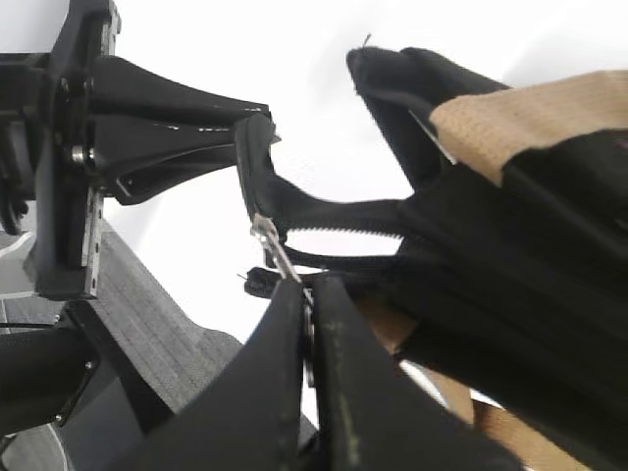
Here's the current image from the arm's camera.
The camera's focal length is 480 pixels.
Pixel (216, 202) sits 45.0 centimetres from the camera.
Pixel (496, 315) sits 14.7 centimetres from the camera.
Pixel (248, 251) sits 42.7 centimetres from the camera.
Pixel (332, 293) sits 10.7 centimetres from the camera.
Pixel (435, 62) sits 18.0 centimetres from the camera.
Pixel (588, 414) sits 13.7 centimetres from the camera.
